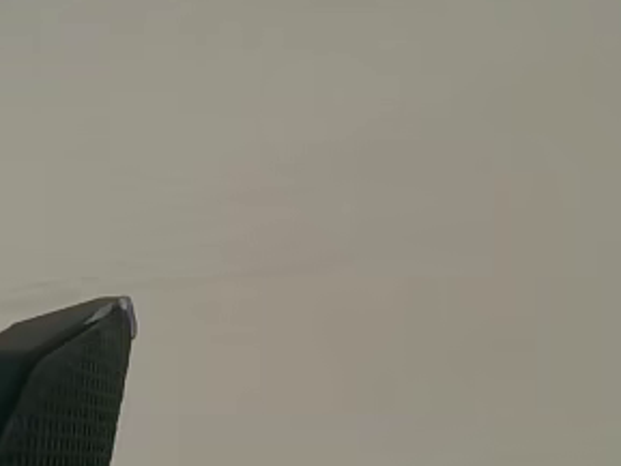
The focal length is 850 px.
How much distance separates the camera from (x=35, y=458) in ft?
0.240

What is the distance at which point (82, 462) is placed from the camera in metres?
0.086

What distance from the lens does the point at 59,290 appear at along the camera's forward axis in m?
0.237

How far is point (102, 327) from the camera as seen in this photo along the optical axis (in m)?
0.093
